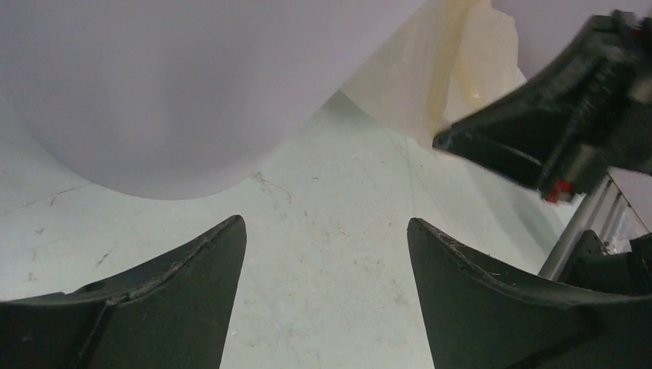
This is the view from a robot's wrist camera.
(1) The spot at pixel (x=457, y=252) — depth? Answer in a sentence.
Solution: The estimated depth of the spot at pixel (x=457, y=252) from the camera is 100 millimeters.
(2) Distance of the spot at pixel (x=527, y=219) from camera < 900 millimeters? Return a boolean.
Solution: true
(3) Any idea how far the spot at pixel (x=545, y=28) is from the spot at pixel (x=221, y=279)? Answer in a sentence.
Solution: The actual distance between the spot at pixel (x=545, y=28) and the spot at pixel (x=221, y=279) is close to 738 millimeters.
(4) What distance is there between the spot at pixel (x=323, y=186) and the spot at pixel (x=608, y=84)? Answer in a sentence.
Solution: A string stretched from the spot at pixel (x=323, y=186) to the spot at pixel (x=608, y=84) would measure 214 millimeters.
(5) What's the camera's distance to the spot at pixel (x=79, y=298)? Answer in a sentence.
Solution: The z-distance from the camera to the spot at pixel (x=79, y=298) is 60 millimeters.
